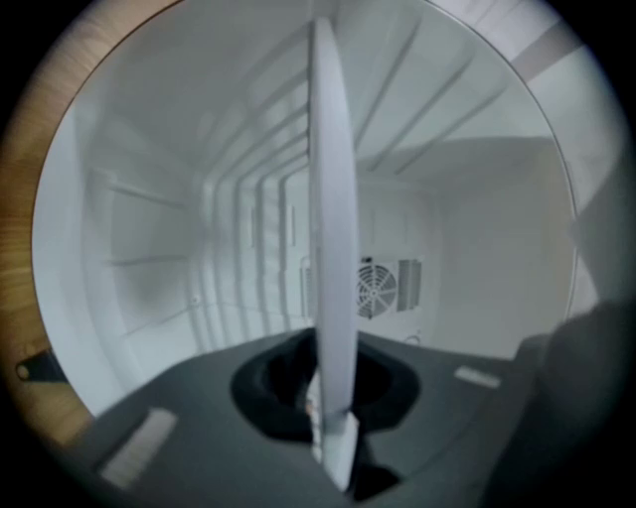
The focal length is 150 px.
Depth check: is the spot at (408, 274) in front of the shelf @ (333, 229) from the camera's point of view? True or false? False
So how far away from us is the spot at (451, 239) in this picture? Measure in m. I'd estimate 0.189 m.
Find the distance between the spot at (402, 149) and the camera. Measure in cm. 13.3 cm.
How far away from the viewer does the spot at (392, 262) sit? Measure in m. It's roughly 0.217 m from the lens.
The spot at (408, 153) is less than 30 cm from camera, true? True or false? True
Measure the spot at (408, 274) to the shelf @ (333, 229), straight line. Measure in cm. Roughly 22.1 cm in a straight line.
